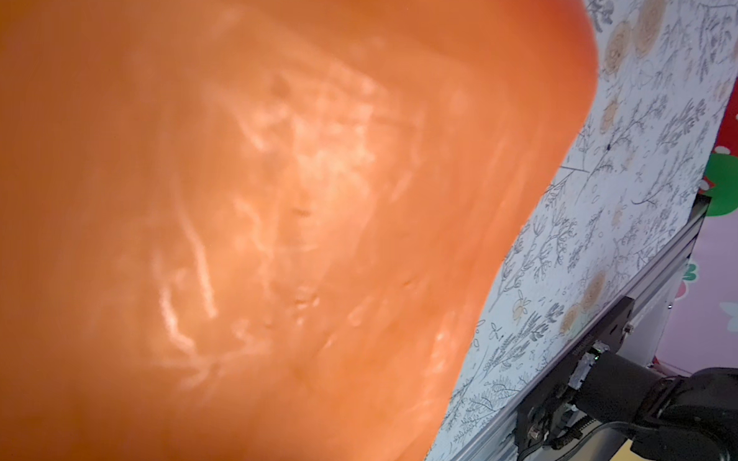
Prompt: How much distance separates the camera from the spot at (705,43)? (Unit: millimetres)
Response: Roughly 381 mm.

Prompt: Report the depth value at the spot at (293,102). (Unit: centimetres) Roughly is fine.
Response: Roughly 5 cm.

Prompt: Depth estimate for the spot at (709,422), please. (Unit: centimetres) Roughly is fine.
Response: Roughly 32 cm.

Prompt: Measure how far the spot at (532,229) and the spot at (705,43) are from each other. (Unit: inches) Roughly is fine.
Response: Roughly 9 in.

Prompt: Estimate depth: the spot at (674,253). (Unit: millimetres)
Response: Roughly 560 mm.

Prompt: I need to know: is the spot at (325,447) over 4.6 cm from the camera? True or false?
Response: True.

